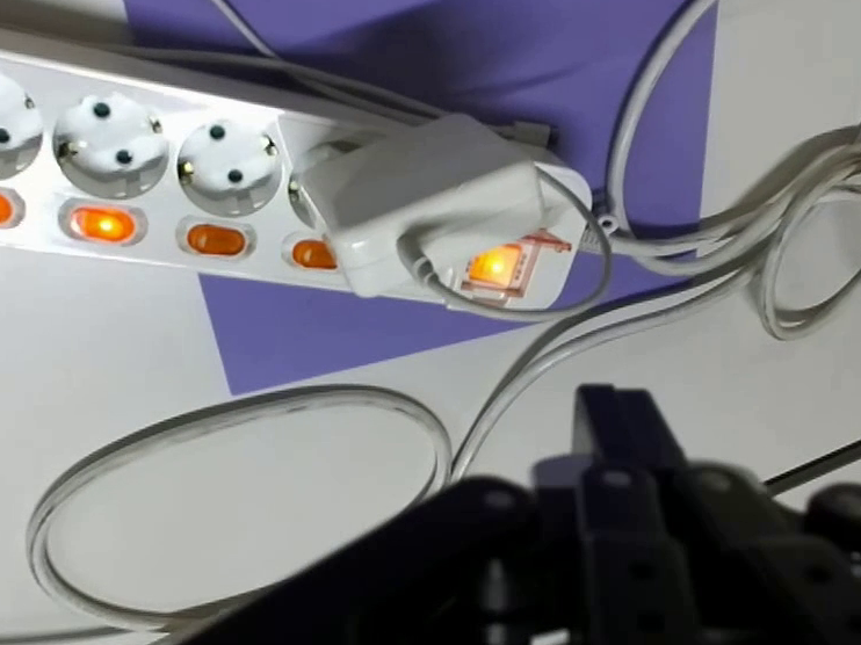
Tell me how far into the scene the purple sheet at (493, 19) sits, measured from the camera. Answer in a sentence.
I'd say 37.0 centimetres.
How far back from the lens is the white adapter at (427, 196)? Answer in a sentence.
It's 28.0 centimetres away.
Estimate the distance between the camera and the long white power strip at (721, 256). Tell me briefly.
About 45.7 centimetres from the camera.
how wide the white adapter at (427, 196) is? Tell me briefly.
About 7.3 centimetres, judging by the image.
